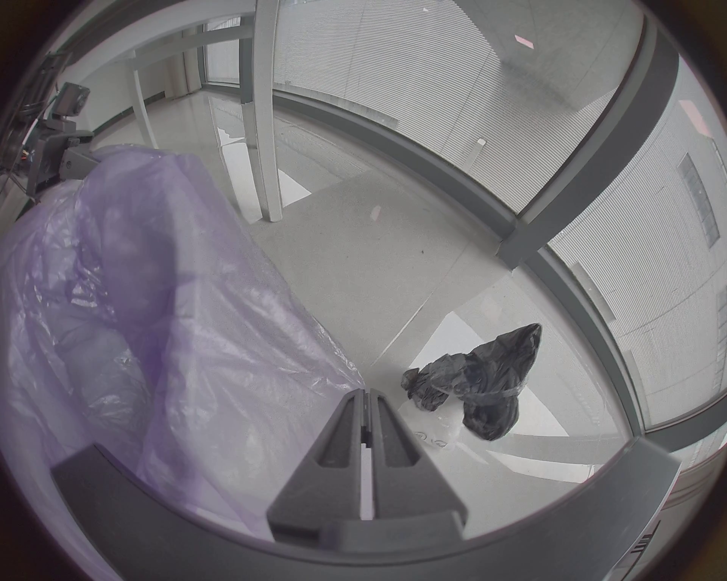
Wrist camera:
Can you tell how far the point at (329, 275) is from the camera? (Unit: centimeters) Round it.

33 cm

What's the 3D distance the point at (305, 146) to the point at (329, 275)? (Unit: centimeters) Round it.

50 cm

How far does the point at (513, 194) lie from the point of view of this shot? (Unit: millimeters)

447 mm

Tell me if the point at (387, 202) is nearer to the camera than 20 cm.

no

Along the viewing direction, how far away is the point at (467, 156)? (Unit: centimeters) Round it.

48 cm

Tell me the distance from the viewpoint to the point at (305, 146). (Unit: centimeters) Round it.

53 cm

